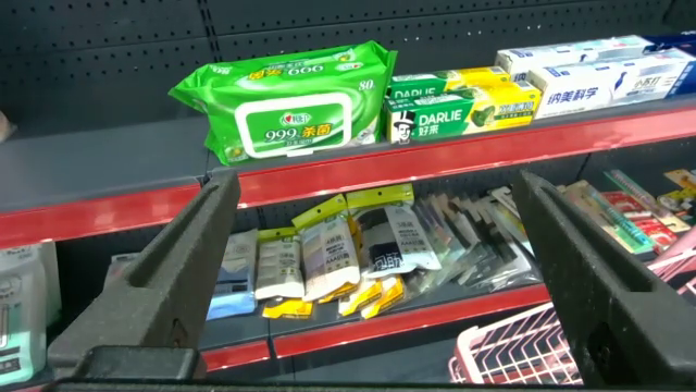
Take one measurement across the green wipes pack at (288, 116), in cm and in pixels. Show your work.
Physical size ≈ 10.5 cm
Edges: (280, 55), (294, 154)
Size in the image = √((294 − 280)² + (154 − 55)²) = 100 px
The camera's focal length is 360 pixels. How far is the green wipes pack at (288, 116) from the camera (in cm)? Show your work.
Distance from the camera = focal length × physical size / size in the image = 360 × 10.5 / 100 = 37.8 cm
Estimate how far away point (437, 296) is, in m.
0.910
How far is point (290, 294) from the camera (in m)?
0.785
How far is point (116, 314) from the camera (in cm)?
7.2
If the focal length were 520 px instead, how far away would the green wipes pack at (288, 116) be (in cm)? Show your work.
Distance from the camera = focal length × physical size / size in the image = 520 × 10.5 / 100 = 54.6 cm
